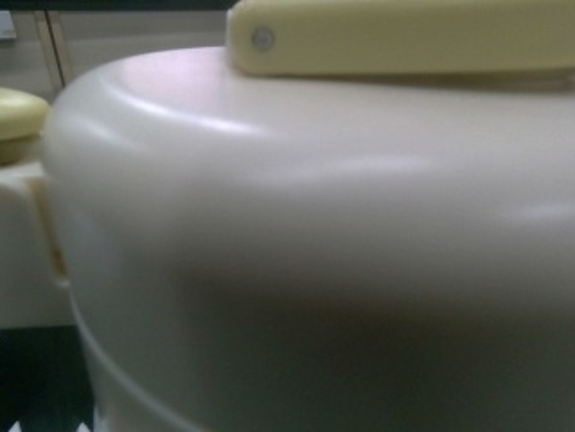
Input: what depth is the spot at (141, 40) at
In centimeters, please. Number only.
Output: 131.4
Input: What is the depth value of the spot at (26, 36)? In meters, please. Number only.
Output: 1.114
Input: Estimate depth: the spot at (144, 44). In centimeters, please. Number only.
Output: 132.4
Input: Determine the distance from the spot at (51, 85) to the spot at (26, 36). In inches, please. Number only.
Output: 5.7
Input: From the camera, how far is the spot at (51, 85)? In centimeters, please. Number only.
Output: 121.1
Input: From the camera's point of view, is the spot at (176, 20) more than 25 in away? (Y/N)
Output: Y
